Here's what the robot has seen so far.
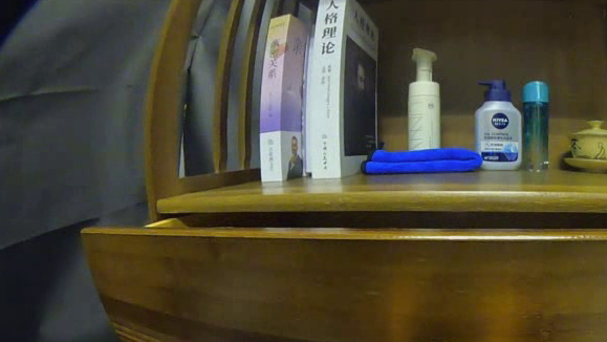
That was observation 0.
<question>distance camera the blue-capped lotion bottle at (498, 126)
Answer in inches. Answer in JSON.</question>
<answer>{"result_in": 15.0}</answer>
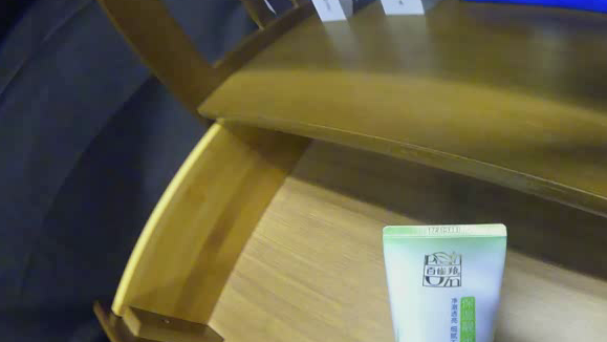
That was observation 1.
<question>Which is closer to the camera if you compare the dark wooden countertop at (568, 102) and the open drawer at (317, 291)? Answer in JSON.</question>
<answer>{"result": "dark wooden countertop"}</answer>
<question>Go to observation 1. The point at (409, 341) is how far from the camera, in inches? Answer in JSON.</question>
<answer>{"result_in": 3.9}</answer>
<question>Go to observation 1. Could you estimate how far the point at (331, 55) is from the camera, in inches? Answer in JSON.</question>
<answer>{"result_in": 9.1}</answer>
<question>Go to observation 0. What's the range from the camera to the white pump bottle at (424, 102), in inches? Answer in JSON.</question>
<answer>{"result_in": 17.0}</answer>
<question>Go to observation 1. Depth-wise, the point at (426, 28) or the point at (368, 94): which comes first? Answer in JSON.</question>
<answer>{"result": "point at (368, 94)"}</answer>
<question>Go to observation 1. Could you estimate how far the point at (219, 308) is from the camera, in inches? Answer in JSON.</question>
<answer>{"result_in": 11.7}</answer>
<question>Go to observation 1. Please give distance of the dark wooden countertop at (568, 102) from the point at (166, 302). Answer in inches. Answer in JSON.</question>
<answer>{"result_in": 12.7}</answer>
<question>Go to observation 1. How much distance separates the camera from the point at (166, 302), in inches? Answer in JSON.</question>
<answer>{"result_in": 10.4}</answer>
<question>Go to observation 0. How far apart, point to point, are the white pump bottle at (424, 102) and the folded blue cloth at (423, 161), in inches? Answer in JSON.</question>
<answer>{"result_in": 4.3}</answer>
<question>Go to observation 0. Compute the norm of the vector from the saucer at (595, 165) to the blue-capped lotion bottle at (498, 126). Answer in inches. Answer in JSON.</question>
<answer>{"result_in": 5.8}</answer>
